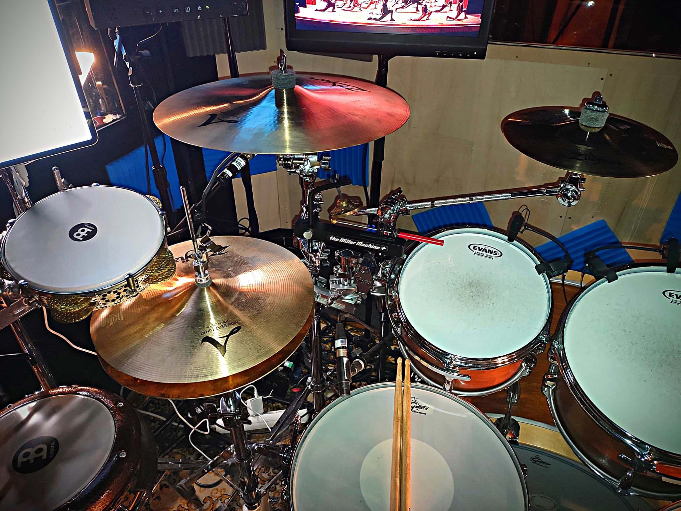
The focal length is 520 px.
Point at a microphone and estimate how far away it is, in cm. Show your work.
Position in the image: (342, 360)
Opposite edges: (339, 321), (344, 395)
Apparent span = sqrt((344 - 339)**2 + (395 - 321)**2) = 74 px
True span ~ 12.4 cm
Distance = focal length * true span / apparent span = 520 * 12.4 / 74 = 87.1 cm
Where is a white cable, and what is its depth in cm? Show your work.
Position in the image: (193, 429)
Opposite edges: (171, 399), (210, 458)
Apparent span = sqrt((210 - 171)**2 + (458 - 399)**2) = 71 px
True span ~ 14.3 cm
Distance = focal length * true span / apparent span = 520 * 14.3 / 71 = 104.7 cm
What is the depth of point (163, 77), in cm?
120.3
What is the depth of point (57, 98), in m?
0.757
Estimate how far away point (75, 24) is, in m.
0.973
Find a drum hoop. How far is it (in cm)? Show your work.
Position in the image: (438, 351)
Opposite edges: (385, 301), (547, 332)
Apparent span = sqrt((547 - 385)**2 + (332 - 301)**2) = 165 px
True span ~ 27.6 cm
Distance = focal length * true span / apparent span = 520 * 27.6 / 165 = 87.0 cm
